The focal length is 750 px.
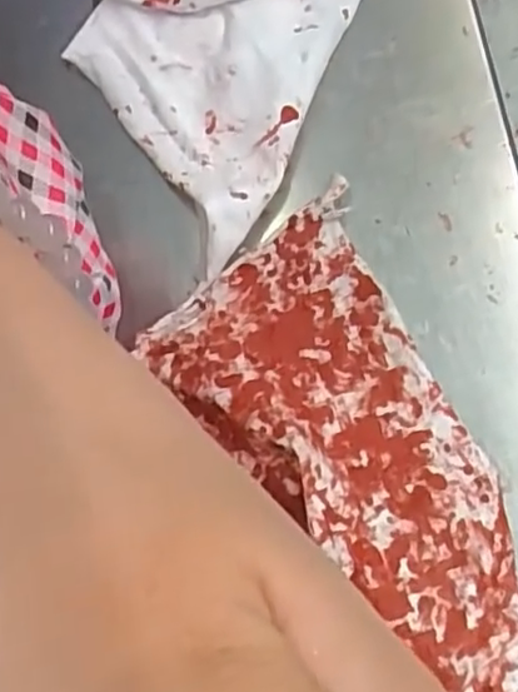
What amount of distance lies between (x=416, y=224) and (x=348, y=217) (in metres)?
0.027

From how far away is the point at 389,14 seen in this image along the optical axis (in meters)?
0.313

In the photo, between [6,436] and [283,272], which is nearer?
[6,436]

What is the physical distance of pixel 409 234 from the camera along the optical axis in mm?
293

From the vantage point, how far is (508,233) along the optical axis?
0.288 metres

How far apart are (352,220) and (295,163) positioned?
3.5 centimetres

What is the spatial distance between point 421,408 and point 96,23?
21.2cm

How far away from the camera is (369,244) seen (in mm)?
294

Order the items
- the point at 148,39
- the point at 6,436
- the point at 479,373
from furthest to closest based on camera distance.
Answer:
the point at 148,39 > the point at 479,373 > the point at 6,436

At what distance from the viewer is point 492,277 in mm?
286

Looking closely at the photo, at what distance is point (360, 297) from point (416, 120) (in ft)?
0.260

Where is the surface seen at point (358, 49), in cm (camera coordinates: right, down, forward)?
(4.3, -12.8, 30.8)

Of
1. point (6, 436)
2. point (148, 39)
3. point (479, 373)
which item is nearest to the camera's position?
point (6, 436)

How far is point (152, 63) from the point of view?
0.309 m

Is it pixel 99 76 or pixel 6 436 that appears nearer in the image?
pixel 6 436

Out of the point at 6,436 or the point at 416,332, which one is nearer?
the point at 6,436

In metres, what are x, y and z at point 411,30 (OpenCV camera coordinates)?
(0.066, -0.137, 0.308)

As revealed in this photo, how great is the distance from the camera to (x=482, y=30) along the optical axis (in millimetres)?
306

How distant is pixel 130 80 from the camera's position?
12.19 inches

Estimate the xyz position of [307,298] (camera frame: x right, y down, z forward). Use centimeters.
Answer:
(1.9, -1.9, 29.1)

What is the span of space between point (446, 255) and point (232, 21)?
13.4cm

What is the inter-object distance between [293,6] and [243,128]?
0.059 m

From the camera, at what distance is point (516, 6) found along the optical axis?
312 millimetres
